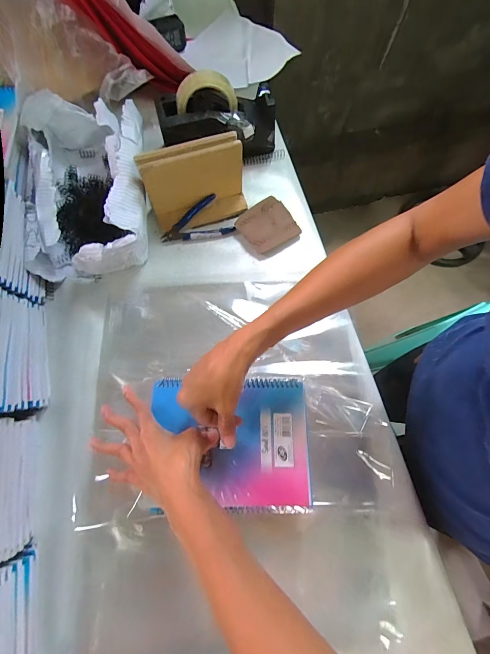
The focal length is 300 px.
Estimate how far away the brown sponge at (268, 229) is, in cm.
52.7
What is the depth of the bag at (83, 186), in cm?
49.9
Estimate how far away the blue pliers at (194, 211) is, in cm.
52.1
